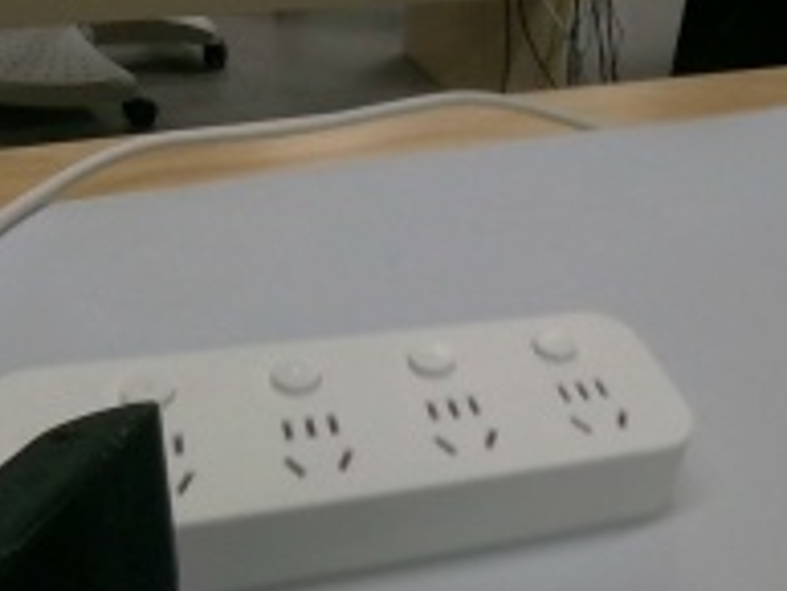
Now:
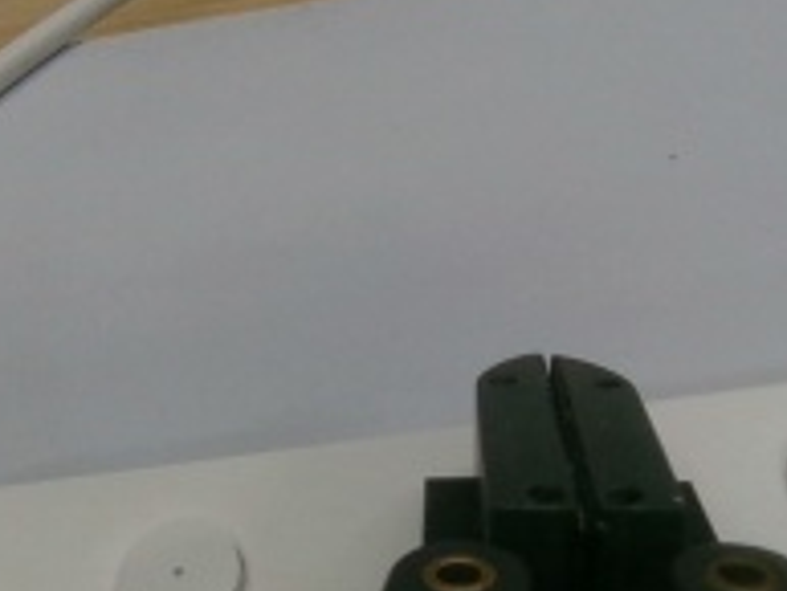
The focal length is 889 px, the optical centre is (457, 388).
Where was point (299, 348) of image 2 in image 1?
[189, 345]
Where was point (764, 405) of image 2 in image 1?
[402, 336]
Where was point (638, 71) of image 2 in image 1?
[378, 222]
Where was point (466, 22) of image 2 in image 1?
[282, 196]
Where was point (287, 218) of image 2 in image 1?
[180, 289]
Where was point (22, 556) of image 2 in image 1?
[77, 385]
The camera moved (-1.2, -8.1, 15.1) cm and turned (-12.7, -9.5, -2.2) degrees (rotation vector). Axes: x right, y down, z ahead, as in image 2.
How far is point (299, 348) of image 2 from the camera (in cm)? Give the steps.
Same point in image 1: (189, 345)
Lens distortion: small
Corrected for the turn = (189, 345) rotated by (12.7, 9.5, 2.2) degrees = (343, 139)
Shift in y = 139 - 348 = -209 px
Pixels from centre = 139 - 388 = -249 px
Depth = (focal length × move down - pixels from centre × move ahead) / shift = (889 × (-8.1) - (-249) × 15.1) / (-209) = (-7200.9 - (-3759.9)) / (-209) = -3441 / (-209) = 16.5 cm
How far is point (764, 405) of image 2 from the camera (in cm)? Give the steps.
Same point in image 1: (402, 336)
Lens distortion: small
Corrected for the turn = (402, 336) rotated by (12.7, 9.5, 2.2) degrees = (557, 132)
Shift in y = 132 - 405 = -273 px
Pixels from centre = 132 - 388 = -256 px
Depth = (focal length × move down - pixels from centre × move ahead) / shift = (889 × (-8.1) - (-256) × 15.1) / (-273) = (-7200.9 - (-3865.6)) / (-273) = -3335.3 / (-273) = 12.2 cm
